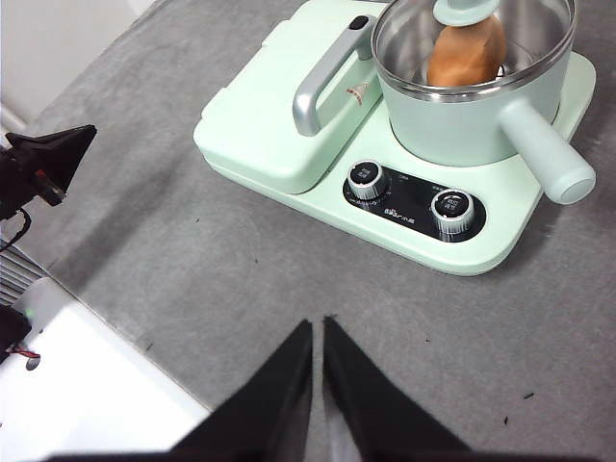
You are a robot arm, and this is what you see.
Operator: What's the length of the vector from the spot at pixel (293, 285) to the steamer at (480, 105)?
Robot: 0.24 m
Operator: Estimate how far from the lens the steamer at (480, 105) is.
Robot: 0.33 m
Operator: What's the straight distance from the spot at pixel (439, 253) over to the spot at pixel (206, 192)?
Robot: 0.32 m
